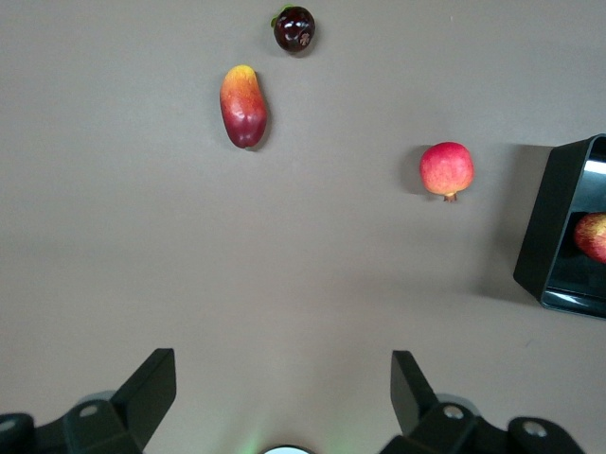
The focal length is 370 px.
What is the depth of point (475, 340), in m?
0.629
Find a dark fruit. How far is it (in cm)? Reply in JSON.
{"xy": [294, 28], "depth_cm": 52.1}
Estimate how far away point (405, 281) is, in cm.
62.1
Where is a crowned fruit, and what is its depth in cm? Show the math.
Position in the image: (447, 169)
Edges: (419, 171), (473, 171)
Span in pixels = 473 - 419 = 54 px
Physical span ≈ 7.4 cm
Distance from the camera = focal length * physical span / span in pixels = 370 * 7.4 / 54 = 50.7 cm
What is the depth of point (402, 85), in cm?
57.0
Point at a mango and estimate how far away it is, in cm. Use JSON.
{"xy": [243, 106], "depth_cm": 54.0}
